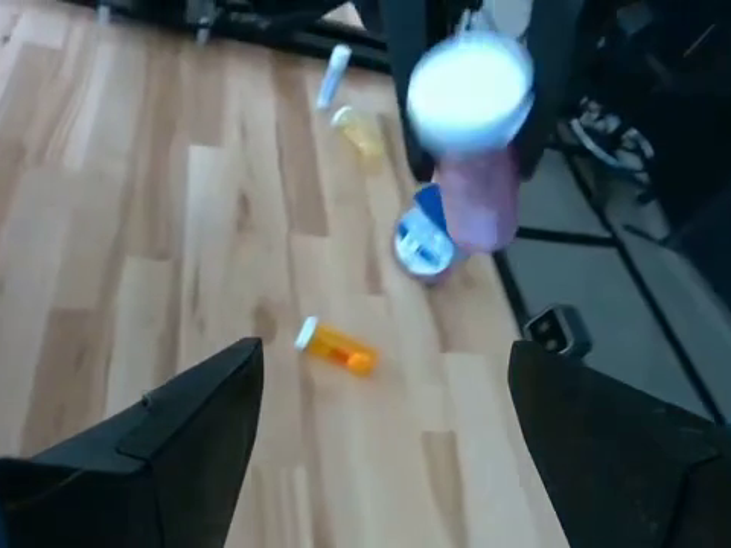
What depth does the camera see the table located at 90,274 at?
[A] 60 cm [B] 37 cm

B

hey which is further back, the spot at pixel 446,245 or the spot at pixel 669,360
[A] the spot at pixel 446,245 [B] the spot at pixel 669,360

B

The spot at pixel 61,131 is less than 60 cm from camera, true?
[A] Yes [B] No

A

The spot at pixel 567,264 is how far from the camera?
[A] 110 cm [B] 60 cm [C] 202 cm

C

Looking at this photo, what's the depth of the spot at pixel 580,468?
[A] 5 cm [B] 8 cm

B

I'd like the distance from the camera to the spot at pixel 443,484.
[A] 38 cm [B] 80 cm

A

